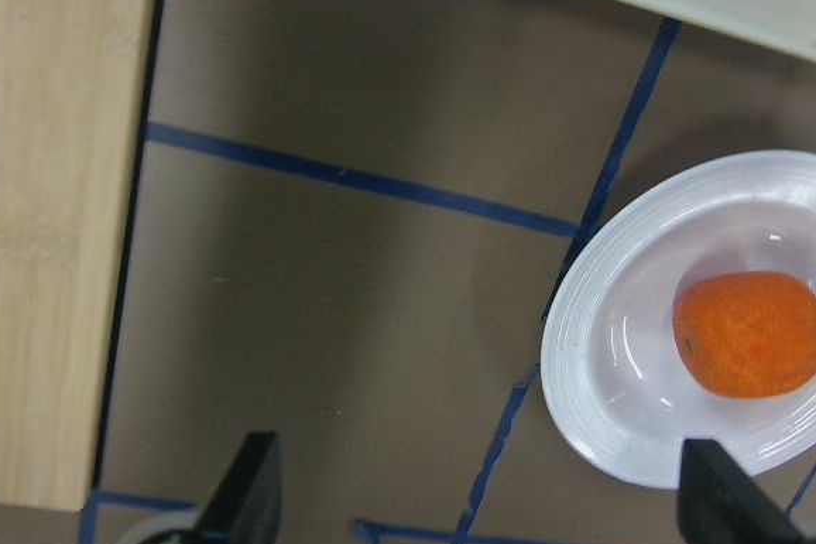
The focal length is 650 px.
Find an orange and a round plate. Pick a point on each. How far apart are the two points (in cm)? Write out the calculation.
Orange: at (751, 329), depth ≈ 37.7 cm
Round plate: at (770, 209), depth ≈ 40.2 cm
Offset in the image plane ≈ 7.4 cm
Depth offset = 40.2 - 37.7 = 2.5 cm
Total distance = sqrt(offset in the image plane^2 + depth offset^2) = sqrt(7.4^2 + 2.5^2) = 7.8 cm
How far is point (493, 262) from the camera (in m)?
0.429
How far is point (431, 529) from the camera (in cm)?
51.0
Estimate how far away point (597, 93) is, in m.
0.386
